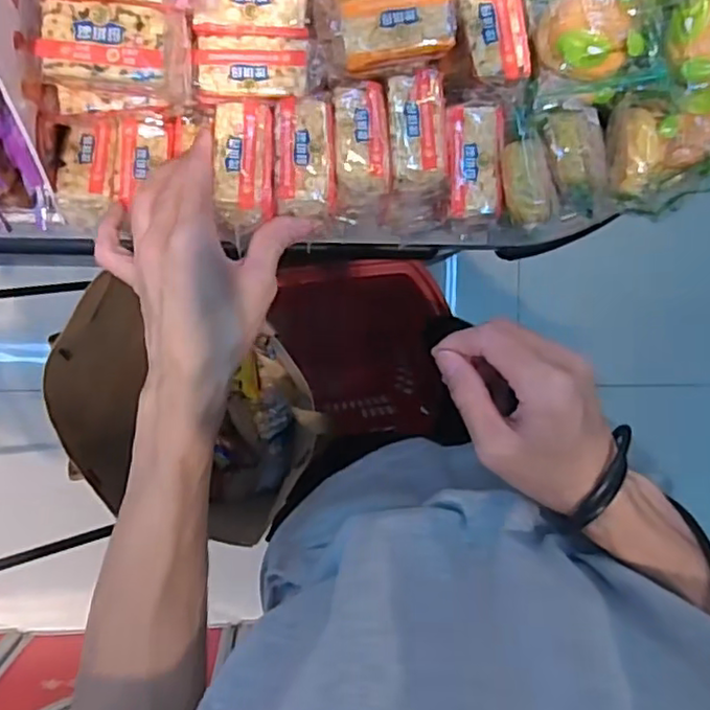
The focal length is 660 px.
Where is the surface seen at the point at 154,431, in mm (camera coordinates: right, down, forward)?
(-118, 44, 390)

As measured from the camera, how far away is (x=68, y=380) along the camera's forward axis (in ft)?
2.003

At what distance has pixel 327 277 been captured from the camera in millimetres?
1030

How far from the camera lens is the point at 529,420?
1.200 ft

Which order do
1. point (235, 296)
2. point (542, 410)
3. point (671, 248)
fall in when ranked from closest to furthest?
1. point (542, 410)
2. point (235, 296)
3. point (671, 248)

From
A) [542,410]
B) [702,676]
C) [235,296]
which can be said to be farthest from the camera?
[235,296]

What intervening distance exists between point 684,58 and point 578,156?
82 millimetres

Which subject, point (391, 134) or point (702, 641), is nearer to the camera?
point (702, 641)

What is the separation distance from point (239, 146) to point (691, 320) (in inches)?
67.64

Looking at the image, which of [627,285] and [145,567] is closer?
[145,567]

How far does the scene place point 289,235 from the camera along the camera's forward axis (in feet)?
1.366

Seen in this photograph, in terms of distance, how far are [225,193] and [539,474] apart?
248 mm

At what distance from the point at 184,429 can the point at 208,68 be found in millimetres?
219

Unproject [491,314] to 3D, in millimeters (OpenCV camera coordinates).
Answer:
(289, -89, 1389)

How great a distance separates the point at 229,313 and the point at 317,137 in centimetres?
12.3

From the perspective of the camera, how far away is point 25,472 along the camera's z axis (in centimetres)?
136.8

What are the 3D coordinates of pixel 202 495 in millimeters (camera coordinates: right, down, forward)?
(-91, 83, 400)

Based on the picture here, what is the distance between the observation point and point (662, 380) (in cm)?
191.9

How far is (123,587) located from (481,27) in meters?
0.391

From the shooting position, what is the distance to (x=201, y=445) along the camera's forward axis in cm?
39.2

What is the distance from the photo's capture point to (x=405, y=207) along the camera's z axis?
1.502 feet

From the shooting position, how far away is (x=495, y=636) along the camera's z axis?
30.3 centimetres

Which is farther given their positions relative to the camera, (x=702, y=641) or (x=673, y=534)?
(x=673, y=534)
